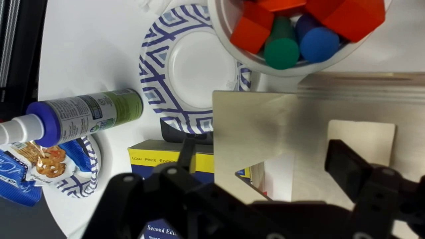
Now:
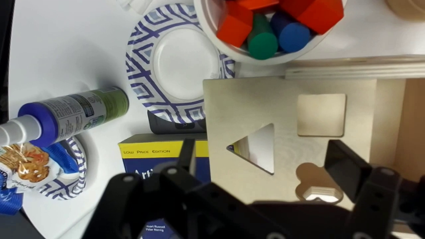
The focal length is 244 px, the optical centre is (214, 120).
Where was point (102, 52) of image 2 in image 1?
[120, 53]
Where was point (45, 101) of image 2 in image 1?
[51, 101]
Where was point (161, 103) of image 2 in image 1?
[172, 110]
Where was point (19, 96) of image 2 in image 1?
[47, 92]
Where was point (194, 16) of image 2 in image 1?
[209, 17]
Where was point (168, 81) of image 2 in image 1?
[183, 87]
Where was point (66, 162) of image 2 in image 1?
[82, 160]
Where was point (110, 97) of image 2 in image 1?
[122, 100]
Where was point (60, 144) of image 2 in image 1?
[77, 143]
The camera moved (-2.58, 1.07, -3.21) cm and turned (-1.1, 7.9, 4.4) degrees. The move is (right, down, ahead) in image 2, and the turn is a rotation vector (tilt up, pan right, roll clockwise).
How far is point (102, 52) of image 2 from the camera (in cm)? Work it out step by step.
Same point in image 1: (120, 53)
Lens distortion: small
Corrected for the turn = (120, 53) rotated by (1.1, -7.9, -4.4) degrees = (73, 52)
Disparity in x = 73 - 102 = -29 px
Pixels from centre = 73 - 214 = -141 px
Depth = (focal length × move right - pixels from centre × move ahead) / disparity = (244 × (-2.58) - (-141) × (-3.21)) / (-29) = (-629.52 - 452.61) / (-29) = -1082.13 / (-29) = 37.3 cm
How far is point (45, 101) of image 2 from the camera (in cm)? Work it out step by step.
Same point in image 1: (51, 101)
Lens distortion: small
Corrected for the turn = (51, 101) rotated by (1.1, -7.9, -4.4) degrees = (-5, 109)
Disparity in x = -5 - 45 = -50 px
Pixels from centre = -5 - 214 = -219 px
Depth = (focal length × move right - pixels from centre × move ahead) / disparity = (244 × (-2.58) - (-219) × (-3.21)) / (-50) = (-629.52 - 702.99) / (-50) = -1332.51 / (-50) = 26.7 cm
